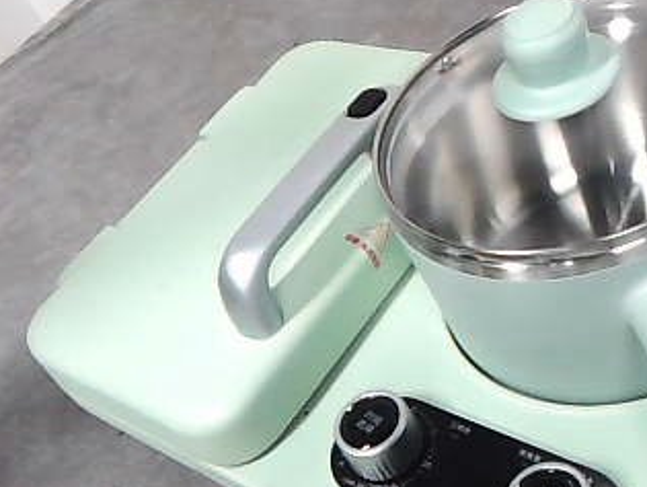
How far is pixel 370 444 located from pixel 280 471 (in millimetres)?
54

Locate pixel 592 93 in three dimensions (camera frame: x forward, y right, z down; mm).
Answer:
(334, 98, -55)

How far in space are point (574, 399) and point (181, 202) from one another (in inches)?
9.81

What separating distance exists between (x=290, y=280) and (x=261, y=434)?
2.73 inches

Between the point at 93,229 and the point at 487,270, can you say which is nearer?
the point at 487,270

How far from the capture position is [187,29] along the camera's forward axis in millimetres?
862

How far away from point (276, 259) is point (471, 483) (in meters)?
0.14

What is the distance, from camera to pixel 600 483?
33.1 cm

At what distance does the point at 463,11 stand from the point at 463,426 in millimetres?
416

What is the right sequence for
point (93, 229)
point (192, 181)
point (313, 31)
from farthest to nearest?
point (313, 31) → point (93, 229) → point (192, 181)

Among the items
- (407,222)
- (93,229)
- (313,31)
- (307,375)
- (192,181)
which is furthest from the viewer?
(313,31)

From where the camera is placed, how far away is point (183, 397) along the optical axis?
41.3 cm

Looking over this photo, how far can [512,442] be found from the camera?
0.36 meters

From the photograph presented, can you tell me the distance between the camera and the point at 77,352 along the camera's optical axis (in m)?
0.47

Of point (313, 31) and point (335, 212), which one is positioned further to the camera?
point (313, 31)

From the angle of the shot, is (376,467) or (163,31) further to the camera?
(163,31)

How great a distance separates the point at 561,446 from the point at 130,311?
225 mm

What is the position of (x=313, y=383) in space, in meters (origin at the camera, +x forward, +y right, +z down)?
(0.420, -0.005, 0.064)

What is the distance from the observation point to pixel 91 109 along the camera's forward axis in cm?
82.6

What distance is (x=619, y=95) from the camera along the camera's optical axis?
35.5 cm

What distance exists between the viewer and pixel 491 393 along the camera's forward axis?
384mm

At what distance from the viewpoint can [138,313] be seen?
1.524 feet

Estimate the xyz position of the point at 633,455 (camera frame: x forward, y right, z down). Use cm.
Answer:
(33.7, 11.7, 8.0)
